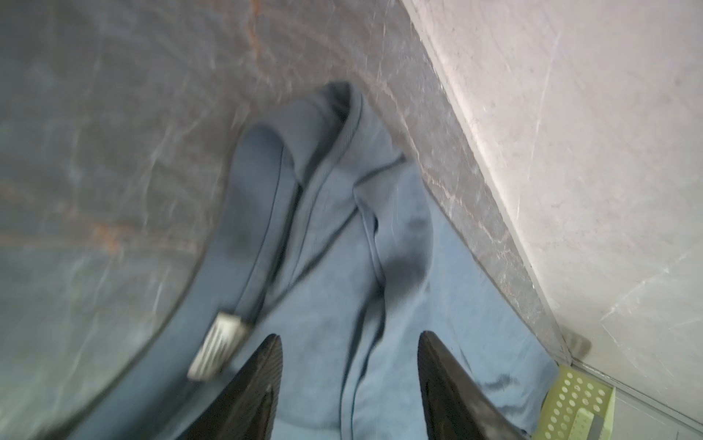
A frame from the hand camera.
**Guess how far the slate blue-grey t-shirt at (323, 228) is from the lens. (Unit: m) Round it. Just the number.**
0.14

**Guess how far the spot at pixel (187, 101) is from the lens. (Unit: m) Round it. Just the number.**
0.09

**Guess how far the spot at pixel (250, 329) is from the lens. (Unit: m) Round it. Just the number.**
0.12

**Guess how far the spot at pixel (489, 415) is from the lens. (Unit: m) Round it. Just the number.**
0.06

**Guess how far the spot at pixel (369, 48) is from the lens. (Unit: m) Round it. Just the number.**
0.13

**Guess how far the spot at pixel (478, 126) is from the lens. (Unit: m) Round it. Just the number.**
0.23

